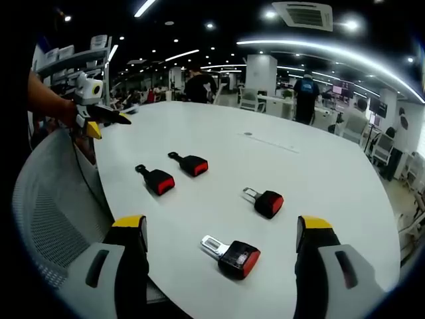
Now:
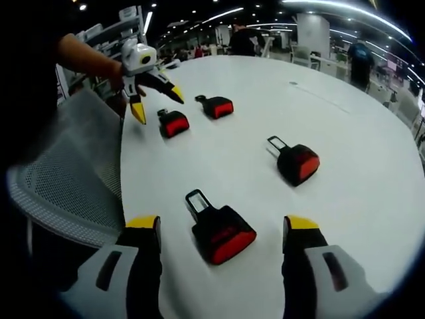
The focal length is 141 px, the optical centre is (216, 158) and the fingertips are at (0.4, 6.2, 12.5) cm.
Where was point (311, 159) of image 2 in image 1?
[278, 199]
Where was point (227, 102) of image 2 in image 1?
[203, 162]
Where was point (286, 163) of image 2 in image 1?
[260, 204]
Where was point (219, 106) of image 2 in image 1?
[197, 166]
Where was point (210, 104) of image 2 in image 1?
[187, 163]
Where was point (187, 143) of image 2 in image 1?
[176, 199]
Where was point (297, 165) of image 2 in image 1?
[269, 205]
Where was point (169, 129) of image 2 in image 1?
[160, 188]
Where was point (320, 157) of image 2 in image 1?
[282, 195]
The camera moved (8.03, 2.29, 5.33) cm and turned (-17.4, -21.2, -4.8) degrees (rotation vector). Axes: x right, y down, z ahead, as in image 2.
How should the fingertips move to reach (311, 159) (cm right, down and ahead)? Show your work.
Match in image 1: (278, 199)
Lens distortion: too large to triangulate
Estimated depth: about 15.2 cm
Right of the camera: about 12.3 cm
Down from the camera: about 0.2 cm
From the fingertips = (right, down, depth) - fingertips = (12.3, 0.2, 15.2) - (0.4, 6.2, 12.5) = (11.9, -6.0, 2.7) cm
Between the fingers? no
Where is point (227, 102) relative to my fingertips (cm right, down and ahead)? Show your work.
Match in image 1: (203, 162)
Lens distortion: small
Without the rotation = (203, 162) rotated by (17.4, 21.2, 4.8) degrees = (259, 118)
Shift in x = 259 - 227 = 32 px
Pixels from centre = 259 - 216 = 43 px
Depth = (focal length * move right - pixels from centre * move ahead) / shift = (141 * 8.03 - 43 * 5.33) / 32 = (1132.23 - 229.19) / 32 = 903.04 / 32 = 28.2 cm
Right of the camera: about 2.3 cm
Down from the camera: about -11.8 cm
From the fingertips = (right, down, depth) - fingertips = (2.3, -11.8, 28.2) - (0.4, 6.2, 12.5) = (1.9, -18.0, 15.7) cm
Between the fingers? no
